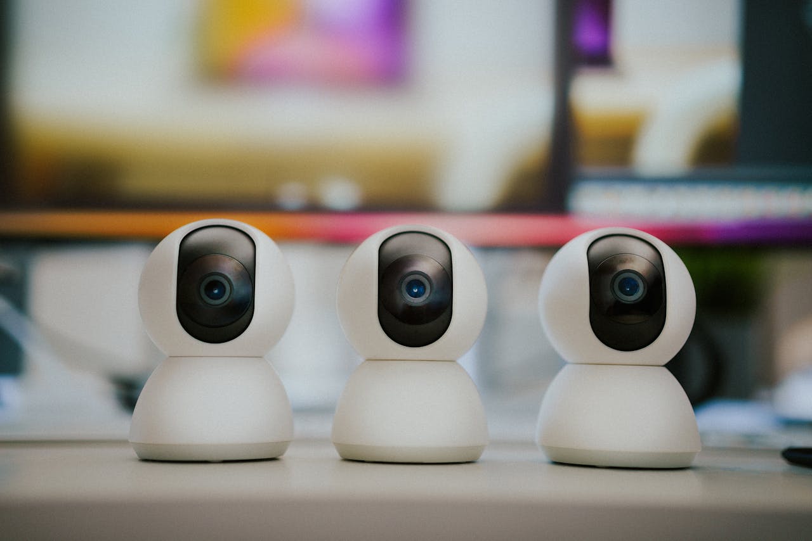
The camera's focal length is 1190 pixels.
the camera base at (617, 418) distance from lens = 58.1 cm
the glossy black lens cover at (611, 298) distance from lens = 58.1 cm
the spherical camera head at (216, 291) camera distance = 58.1 cm
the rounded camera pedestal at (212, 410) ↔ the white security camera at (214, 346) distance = 3.3 cm
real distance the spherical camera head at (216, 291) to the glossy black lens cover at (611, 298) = 19.3 cm
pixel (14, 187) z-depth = 87.4 cm
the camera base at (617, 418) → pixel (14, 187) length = 50.7 cm
